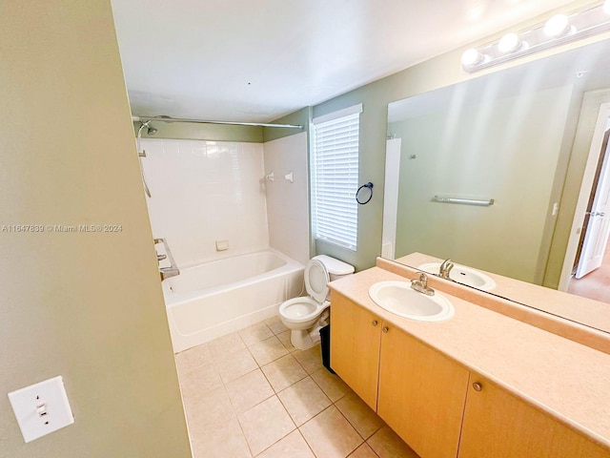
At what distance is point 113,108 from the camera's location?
19.2 inches

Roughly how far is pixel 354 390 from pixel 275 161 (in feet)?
8.51

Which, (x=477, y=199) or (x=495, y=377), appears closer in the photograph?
(x=495, y=377)

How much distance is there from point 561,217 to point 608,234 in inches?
6.4

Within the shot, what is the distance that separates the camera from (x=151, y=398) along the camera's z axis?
0.62m

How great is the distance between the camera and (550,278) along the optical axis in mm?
1195

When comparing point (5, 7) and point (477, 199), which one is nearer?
point (5, 7)

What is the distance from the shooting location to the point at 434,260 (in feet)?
5.35

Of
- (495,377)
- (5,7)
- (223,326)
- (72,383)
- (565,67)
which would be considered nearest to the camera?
(5,7)

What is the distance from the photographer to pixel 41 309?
1.54 feet

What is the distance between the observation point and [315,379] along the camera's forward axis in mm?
1870

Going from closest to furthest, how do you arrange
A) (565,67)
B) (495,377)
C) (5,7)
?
1. (5,7)
2. (495,377)
3. (565,67)

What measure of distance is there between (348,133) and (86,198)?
2021 mm

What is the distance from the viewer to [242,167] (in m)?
3.30

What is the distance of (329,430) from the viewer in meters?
1.50

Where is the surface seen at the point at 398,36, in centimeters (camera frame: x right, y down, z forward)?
(48, -99, 124)

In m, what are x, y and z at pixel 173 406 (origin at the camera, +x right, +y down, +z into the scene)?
(-0.36, 0.49, 0.66)

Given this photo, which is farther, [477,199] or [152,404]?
[477,199]

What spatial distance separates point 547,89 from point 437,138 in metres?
0.51

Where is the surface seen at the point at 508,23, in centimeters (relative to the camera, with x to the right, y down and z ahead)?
(99, -100, 117)

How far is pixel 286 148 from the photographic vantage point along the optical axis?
289cm

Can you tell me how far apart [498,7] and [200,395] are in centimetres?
280

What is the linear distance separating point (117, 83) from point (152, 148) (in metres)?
2.65
